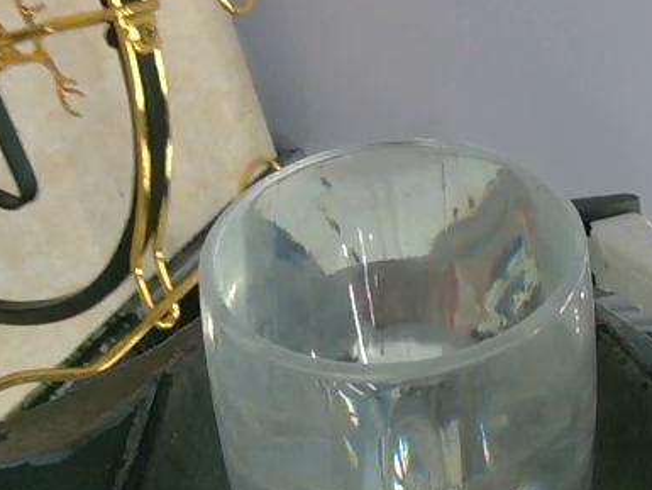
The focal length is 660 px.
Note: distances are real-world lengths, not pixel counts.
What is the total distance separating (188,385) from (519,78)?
74.1cm

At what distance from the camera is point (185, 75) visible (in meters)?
0.739

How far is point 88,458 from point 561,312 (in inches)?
2.68

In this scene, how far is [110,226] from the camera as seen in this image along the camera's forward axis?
0.632 meters

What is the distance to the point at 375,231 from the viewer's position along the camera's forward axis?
150 mm

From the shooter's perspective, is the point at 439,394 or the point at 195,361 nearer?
the point at 439,394

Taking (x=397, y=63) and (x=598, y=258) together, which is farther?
(x=397, y=63)

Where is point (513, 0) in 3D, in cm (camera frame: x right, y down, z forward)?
(21.4, -27.9, 72.8)

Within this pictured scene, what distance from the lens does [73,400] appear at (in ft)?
0.314

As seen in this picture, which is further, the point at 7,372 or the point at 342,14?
the point at 342,14

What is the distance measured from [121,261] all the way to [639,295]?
0.383 metres

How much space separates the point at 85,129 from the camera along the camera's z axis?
61.1 cm

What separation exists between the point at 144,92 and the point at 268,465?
7.24 inches

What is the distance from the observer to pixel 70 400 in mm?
94

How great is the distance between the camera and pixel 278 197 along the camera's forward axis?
0.139 meters

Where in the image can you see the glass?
(402, 331)

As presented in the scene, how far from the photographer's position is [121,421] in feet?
0.284

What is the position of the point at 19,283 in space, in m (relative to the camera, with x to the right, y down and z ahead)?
(-0.235, 0.030, 0.544)
